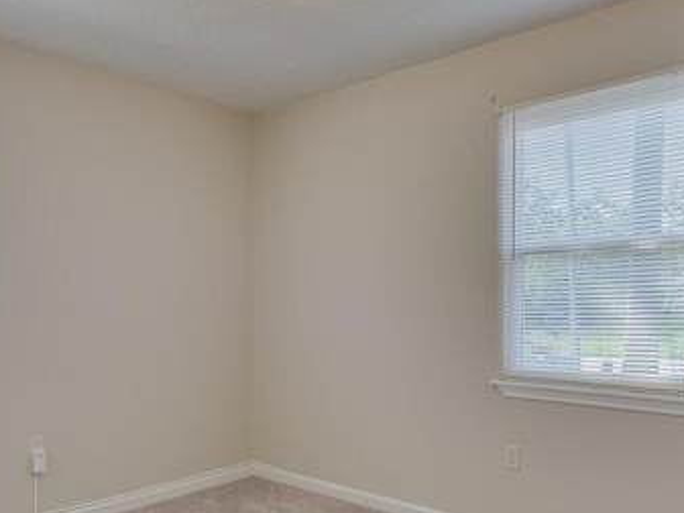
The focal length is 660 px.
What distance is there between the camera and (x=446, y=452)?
3.39 meters

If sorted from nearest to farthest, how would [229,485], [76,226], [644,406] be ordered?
[644,406]
[76,226]
[229,485]

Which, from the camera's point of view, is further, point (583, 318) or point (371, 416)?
point (371, 416)

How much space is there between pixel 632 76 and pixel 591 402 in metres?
1.40

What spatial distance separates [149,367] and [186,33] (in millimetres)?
1851

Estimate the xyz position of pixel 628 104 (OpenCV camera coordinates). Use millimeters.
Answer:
(1202, -634, 2894)

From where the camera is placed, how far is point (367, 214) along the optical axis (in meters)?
3.82

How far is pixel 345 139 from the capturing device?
13.0ft

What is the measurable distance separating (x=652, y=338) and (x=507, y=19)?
1533 millimetres

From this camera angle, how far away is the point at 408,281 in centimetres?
361

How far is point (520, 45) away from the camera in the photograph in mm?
3260

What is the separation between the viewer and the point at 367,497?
3693mm

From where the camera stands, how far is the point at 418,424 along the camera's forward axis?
3.51 meters

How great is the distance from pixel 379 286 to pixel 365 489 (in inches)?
46.4

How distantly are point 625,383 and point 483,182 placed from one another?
1.16 m

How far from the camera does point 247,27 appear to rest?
3.06m

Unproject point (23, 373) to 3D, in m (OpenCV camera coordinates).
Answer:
(-1.61, 0.59, 3.18)

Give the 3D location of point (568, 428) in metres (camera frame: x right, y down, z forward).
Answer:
(1.02, 0.78, 2.99)

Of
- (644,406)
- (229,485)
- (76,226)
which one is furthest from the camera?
(229,485)

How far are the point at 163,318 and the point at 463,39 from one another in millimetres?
2241

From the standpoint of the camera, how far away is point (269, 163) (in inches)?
172

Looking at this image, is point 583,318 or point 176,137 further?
point 176,137
